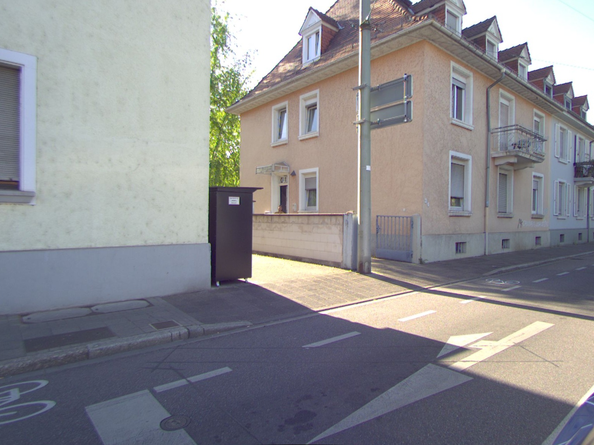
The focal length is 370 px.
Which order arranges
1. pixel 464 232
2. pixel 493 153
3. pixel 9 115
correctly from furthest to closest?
pixel 493 153 > pixel 464 232 > pixel 9 115

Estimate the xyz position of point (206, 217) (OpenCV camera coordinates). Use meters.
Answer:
(-1.77, -0.09, 7.19)

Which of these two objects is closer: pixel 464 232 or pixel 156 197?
pixel 156 197

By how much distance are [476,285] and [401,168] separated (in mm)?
5235

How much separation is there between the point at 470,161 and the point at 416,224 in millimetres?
4236

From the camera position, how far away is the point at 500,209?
15.9 metres

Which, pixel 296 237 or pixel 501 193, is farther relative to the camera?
pixel 501 193

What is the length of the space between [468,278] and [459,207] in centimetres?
502

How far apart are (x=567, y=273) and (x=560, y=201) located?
1277 centimetres

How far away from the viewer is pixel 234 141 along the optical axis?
30.2 meters

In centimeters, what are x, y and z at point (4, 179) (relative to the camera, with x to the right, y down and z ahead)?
(-427, -61, 541)

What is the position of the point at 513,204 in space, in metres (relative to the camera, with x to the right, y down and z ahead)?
(9.96, -0.80, 16.87)

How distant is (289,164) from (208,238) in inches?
414

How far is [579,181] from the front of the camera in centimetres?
2342

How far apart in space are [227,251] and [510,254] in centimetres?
1236

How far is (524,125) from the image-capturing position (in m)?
14.5

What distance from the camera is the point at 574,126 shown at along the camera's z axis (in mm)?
22488

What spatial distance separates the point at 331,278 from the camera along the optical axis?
28.2 feet

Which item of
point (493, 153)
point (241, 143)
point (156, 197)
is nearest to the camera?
point (156, 197)

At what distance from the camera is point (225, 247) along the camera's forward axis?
7516 mm

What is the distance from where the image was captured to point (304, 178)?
16877mm

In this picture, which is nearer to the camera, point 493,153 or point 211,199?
point 211,199

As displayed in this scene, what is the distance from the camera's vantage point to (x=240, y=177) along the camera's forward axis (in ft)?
68.8
